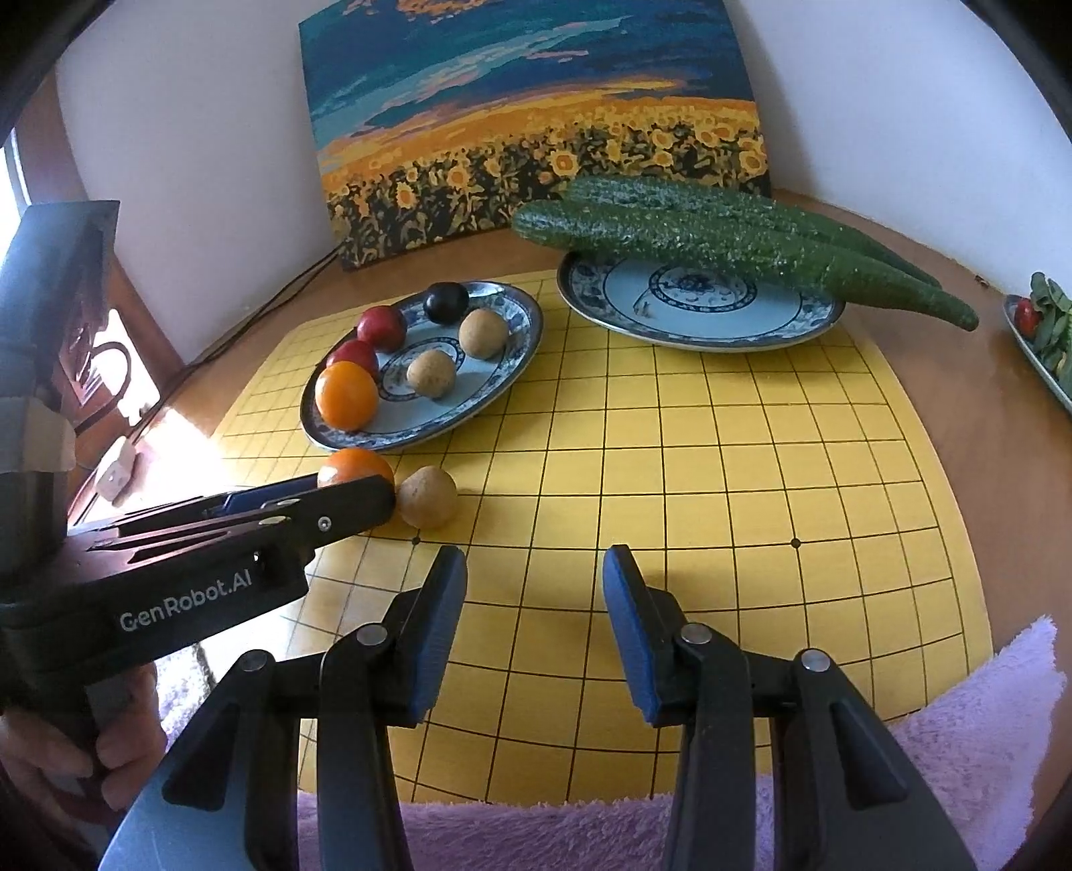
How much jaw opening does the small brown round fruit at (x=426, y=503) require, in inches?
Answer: About 0.9 in
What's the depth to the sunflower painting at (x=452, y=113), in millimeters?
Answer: About 315 mm
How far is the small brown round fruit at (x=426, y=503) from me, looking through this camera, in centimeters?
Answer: About 14.3 cm
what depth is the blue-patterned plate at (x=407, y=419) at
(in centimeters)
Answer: About 19.8 cm
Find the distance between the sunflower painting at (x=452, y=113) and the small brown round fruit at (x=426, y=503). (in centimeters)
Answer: About 41.0 cm
